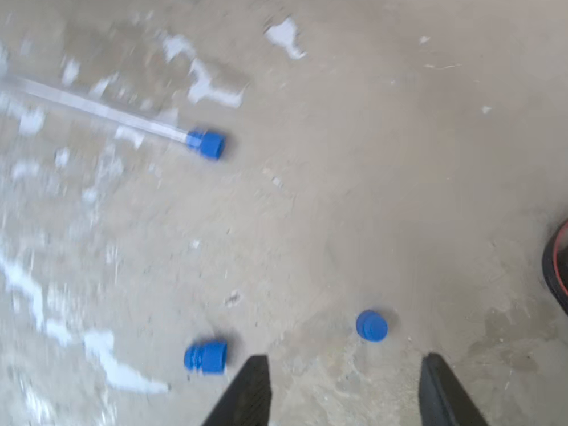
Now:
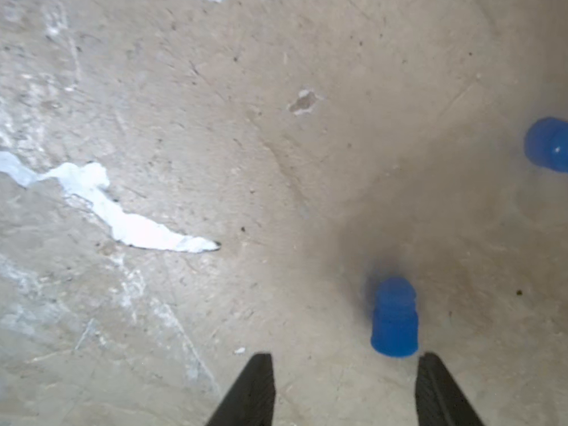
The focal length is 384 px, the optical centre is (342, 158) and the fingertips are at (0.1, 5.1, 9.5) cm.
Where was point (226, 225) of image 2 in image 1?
[177, 374]
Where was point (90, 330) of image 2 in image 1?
out of view
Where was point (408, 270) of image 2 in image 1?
[287, 410]
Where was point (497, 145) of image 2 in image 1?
[340, 326]
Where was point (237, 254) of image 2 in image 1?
[180, 395]
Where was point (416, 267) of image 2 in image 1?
[292, 408]
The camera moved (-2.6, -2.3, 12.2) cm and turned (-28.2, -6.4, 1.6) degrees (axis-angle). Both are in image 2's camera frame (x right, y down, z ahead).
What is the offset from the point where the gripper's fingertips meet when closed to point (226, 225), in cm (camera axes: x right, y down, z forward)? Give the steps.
Match in image 1: (177, 374)
Lens distortion: small, but non-square pixels can throw off triangulation
Estimated depth ≈ 12.6 cm
Right of the camera ≈ -3.8 cm
Down from the camera ≈ 2.0 cm
Offset = (right, down, depth) - fingertips = (-3.8, 2.0, 12.6) - (0.1, 5.1, 9.5) = (-3.9, -3.1, 3.1) cm
Between the fingers? no
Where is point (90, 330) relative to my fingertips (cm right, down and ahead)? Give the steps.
Match in image 1: out of view, so can't triangulate
Estimated depth ≈ 12.8 cm
Right of the camera ≈ -8.4 cm
Down from the camera ≈ 5.3 cm
Offset = (right, down, depth) - fingertips = (-8.4, 5.3, 12.8) - (0.1, 5.1, 9.5) = (-8.5, 0.2, 3.3) cm
Between the fingers? no
